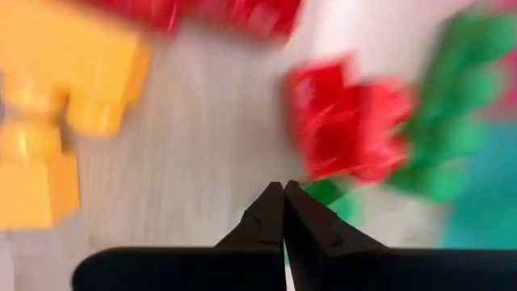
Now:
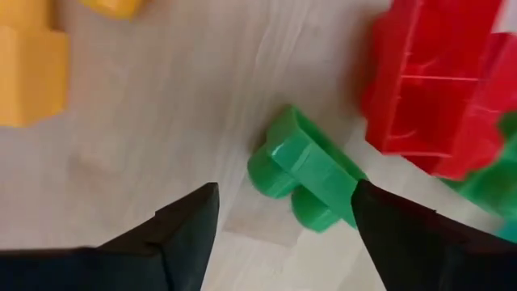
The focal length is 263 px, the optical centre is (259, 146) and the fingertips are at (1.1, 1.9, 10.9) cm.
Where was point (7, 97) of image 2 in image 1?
[43, 207]
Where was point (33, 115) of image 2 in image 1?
[60, 215]
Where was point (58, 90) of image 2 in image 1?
[74, 194]
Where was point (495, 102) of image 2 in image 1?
[376, 120]
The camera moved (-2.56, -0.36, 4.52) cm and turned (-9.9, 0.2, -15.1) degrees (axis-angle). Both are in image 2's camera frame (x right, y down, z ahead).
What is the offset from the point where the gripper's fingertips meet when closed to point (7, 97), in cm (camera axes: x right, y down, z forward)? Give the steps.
Match in image 1: (43, 207)
Lens distortion: small
Corrected for the turn = (43, 207) rotated by (9.9, -0.2, 15.1) degrees = (40, 103)
Shift in x = 40 − 7 = 33 px
Pixels from centre = 40 − 259 = -219 px
Depth = (focal length × move right − pixels from centre × move ahead) ÷ shift = (263 × (-2.56) − (-219) × 4.52) ÷ 33 = (-673.28 − (-989.88)) ÷ 33 = 316.6 ÷ 33 = 9.6 cm
Right of the camera = (x − centre x) × depth ÷ focal length = (7 − 259) × 9.6 ÷ 263 = -9.2 cm
Down from the camera = (y − centre y) × depth ÷ focal length = (97 − 146) × 9.6 ÷ 263 = -1.8 cm
Offset = (right, down, depth) − fingertips = (-9.2, -1.8, 9.6) − (1.1, 1.9, 10.9) = (-10.3, -3.7, -1.3) cm
Would closing now pinch that exact spot? no
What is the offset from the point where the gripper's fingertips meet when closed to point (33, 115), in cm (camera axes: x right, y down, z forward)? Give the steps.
Match in image 1: (60, 215)
Lens distortion: small
Corrected for the turn = (60, 215) rotated by (9.9, -0.2, 15.1) degrees = (56, 116)
Shift in x = 56 − 33 = 23 px
Pixels from centre = 56 − 259 = -203 px
Depth = (focal length × move right − pixels from centre × move ahead) ÷ shift = (263 × (-2.56) − (-203) × 4.52) ÷ 23 = (-673.28 − (-917.56)) ÷ 23 = 244.28 ÷ 23 = 10.6 cm
Right of the camera = (x − centre x) × depth ÷ focal length = (33 − 259) × 10.6 ÷ 263 = -9.1 cm
Down from the camera = (y − centre y) × depth ÷ focal length = (115 − 146) × 10.6 ÷ 263 = -1.2 cm
Offset = (right, down, depth) − fingertips = (-9.1, -1.2, 10.6) − (1.1, 1.9, 10.9) = (-10.2, -3.1, -0.3) cm
Would closing now pinch that exact spot? no
